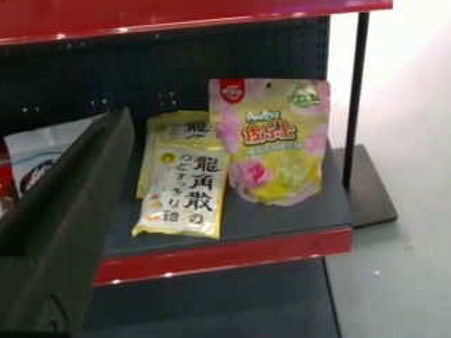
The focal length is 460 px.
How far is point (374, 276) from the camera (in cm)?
118.8
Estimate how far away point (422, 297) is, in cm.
114.8
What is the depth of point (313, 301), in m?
1.050
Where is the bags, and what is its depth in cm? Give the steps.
Position in the image: (271, 140)
Endpoints: (223, 141), (327, 141)
Span in pixels = 327 - 223 = 104 px
Physical span: about 15.1 cm
Depth = focal length * physical span / span in pixels = 460 * 15.1 / 104 = 66.8 cm
